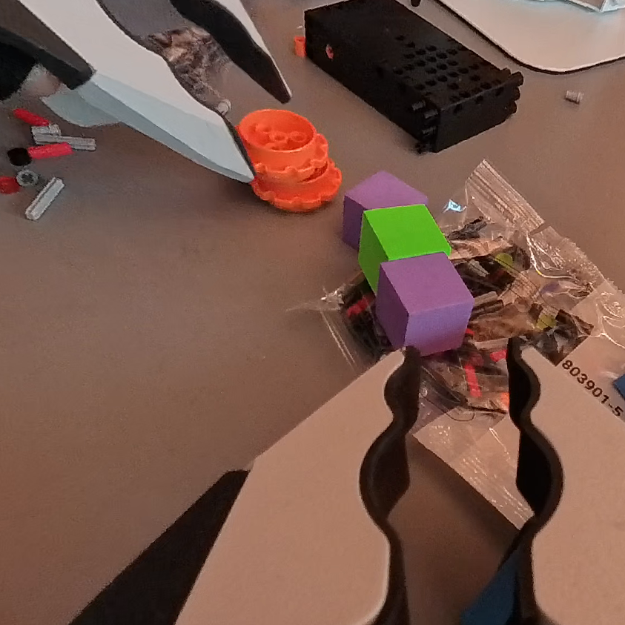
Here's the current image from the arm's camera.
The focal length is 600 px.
**Given the surface at (58, 460) and the surface at (9, 182), return the one farther from the camera.**
surface at (9, 182)

**Which object has the greater depth, the surface at (603, 540) or the surface at (105, 331)?**
surface at (105, 331)

**The surface at (367, 44) — depth (centimetres)? A rough figure will do.**
34

**Taking depth into account, what's the distance between the surface at (410, 286) and the surface at (105, 331) (centimetres)? A rough figure will do.**
11

